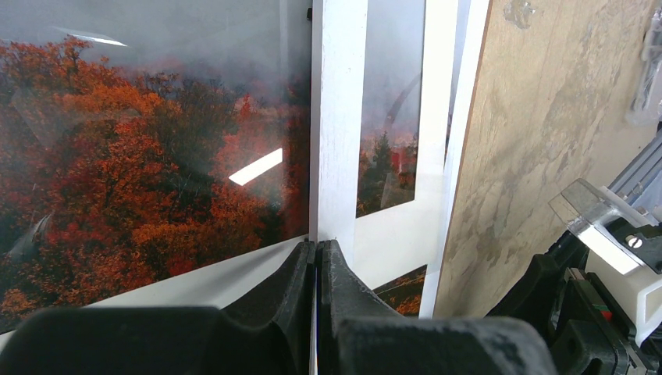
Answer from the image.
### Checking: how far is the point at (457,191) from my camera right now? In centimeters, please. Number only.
23.2

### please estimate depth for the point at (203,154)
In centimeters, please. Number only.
12.6

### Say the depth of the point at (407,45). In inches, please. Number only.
6.6

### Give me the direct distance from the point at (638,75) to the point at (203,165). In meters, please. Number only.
0.481

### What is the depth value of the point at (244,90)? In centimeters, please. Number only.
12.8

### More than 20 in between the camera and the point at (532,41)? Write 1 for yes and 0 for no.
0

